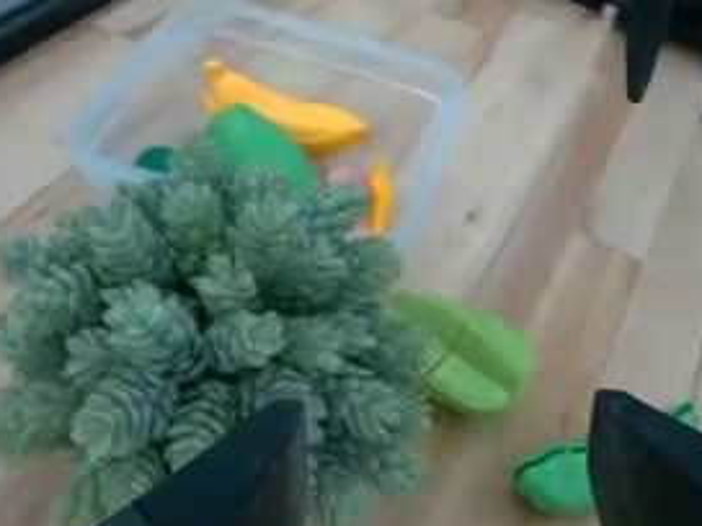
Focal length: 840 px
farther-by the point at (x=612, y=344) vs the point at (x=73, y=519): 7.5in
nearer to lens (the point at (x=24, y=511) / the point at (x=117, y=308)): The point at (x=117, y=308)
measured depth of the point at (x=473, y=207): 19.8in
